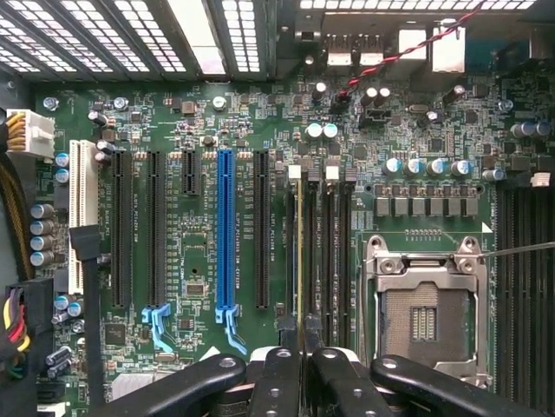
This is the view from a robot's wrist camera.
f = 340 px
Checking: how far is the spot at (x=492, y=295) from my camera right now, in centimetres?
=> 20.2
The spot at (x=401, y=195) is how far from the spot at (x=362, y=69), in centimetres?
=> 7.5
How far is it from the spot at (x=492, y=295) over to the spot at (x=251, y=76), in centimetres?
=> 19.3
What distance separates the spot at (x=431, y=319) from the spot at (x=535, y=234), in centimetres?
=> 8.0
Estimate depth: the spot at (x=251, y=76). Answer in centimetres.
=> 19.7
